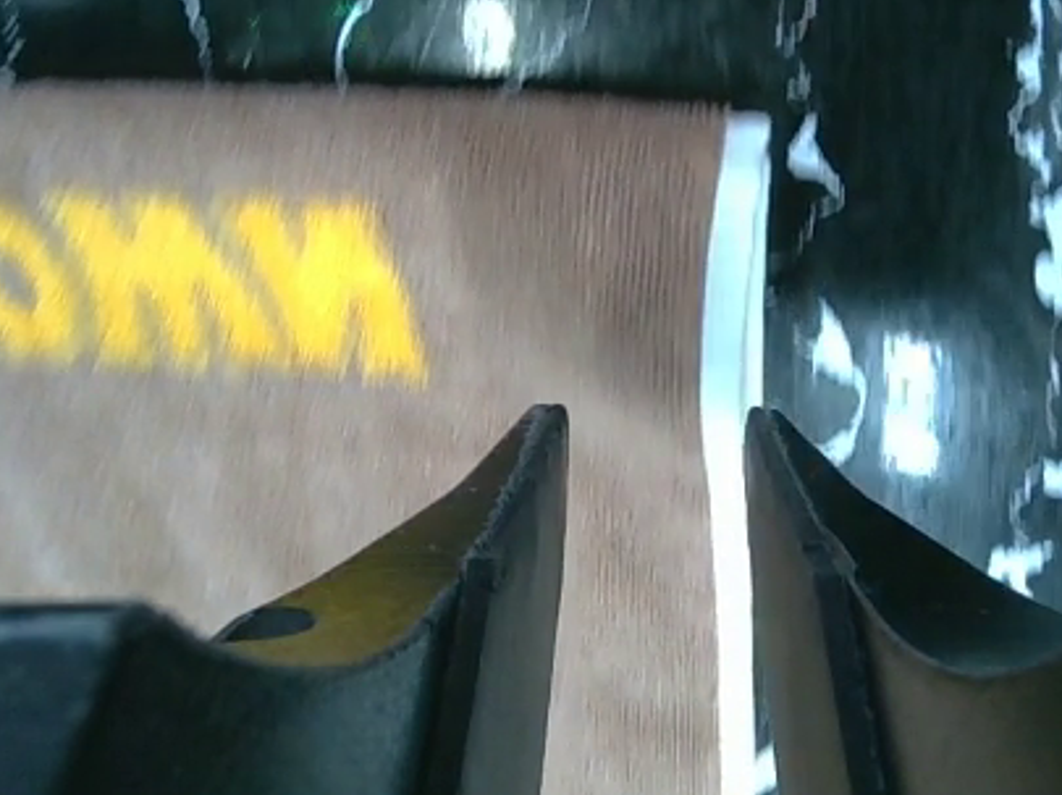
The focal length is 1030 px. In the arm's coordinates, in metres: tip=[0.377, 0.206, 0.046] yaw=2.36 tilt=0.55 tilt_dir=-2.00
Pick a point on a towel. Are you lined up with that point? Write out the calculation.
Towel: pixel (158, 342)
Spot straight below the gripper: (682, 372)
Error right in the image: about -0.098 m
Error up in the image: about -0.001 m
Image right, in the arm's axes = (cos(yaw), sin(yaw)) = (cos(2.36), sin(2.36)) = (-0.710, 0.704)
Image up, in the arm's axes = (-sin(yaw), cos(yaw)) = (-0.704, -0.710)
Move = error right * image right + error up * image up = -0.098 * (-0.710, 0.704) + (-0.001) * (-0.704, -0.710) = (0.070, -0.068) m
New position = tip + move = (0.377, 0.206) + (0.070, -0.068) = (0.447, 0.138) m
Distance to move = sqrt(0.070^2 + (-0.068)^2) = 0.098 m
Lined up (within 0.02 m)? 0.098 >= 0.02, so no
